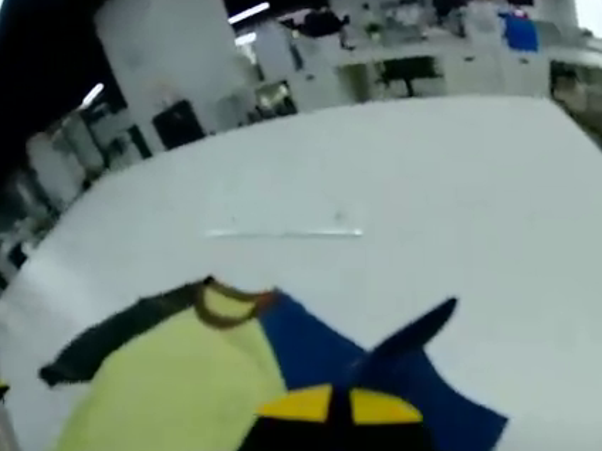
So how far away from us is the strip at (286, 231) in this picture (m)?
0.448 m
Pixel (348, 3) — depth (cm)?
493.0 cm
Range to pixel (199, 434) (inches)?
8.9 in
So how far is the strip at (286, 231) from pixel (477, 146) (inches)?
15.2 in
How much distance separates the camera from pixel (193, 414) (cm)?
24.6 cm
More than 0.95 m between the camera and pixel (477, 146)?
no
